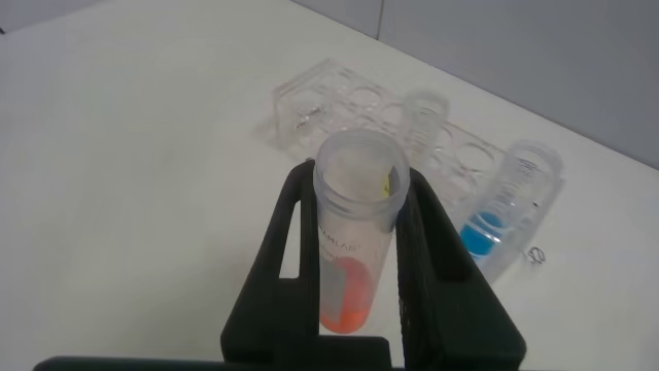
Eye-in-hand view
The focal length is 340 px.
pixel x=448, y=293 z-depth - 0.076 metres.
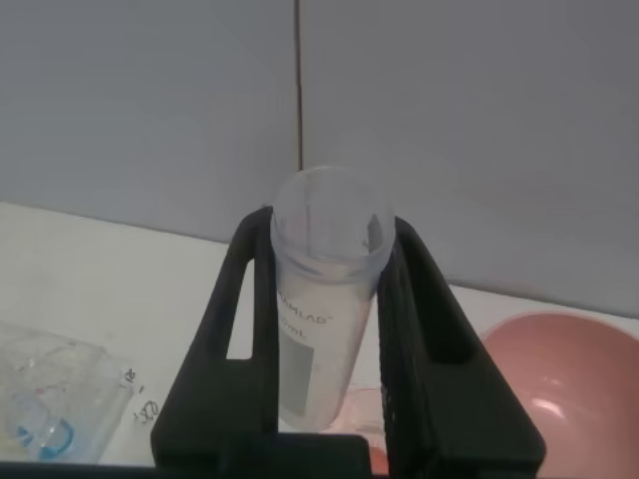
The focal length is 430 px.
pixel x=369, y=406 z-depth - 0.343 metres.
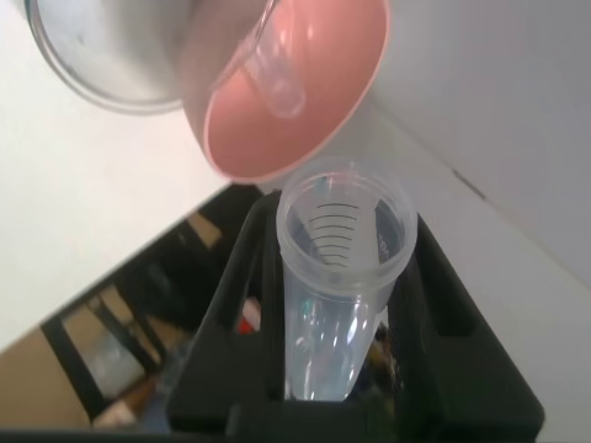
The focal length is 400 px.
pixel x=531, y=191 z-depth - 0.350 metres.
